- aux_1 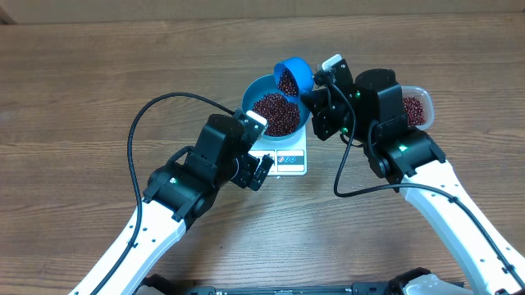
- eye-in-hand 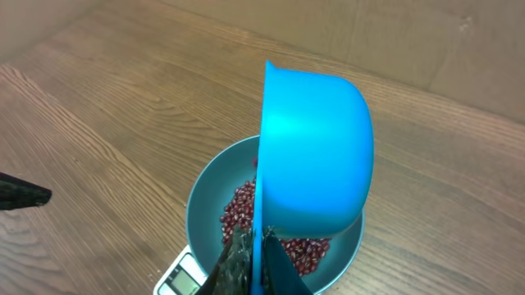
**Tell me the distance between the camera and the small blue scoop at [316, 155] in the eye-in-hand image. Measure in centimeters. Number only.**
9.4

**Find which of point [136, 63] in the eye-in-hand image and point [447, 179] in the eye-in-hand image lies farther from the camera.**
point [136, 63] in the eye-in-hand image

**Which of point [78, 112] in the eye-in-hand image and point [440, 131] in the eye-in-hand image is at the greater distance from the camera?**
point [78, 112] in the eye-in-hand image

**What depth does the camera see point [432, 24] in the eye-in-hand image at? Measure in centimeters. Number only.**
36.8

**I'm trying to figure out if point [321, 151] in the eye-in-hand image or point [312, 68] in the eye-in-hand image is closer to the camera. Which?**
point [321, 151] in the eye-in-hand image

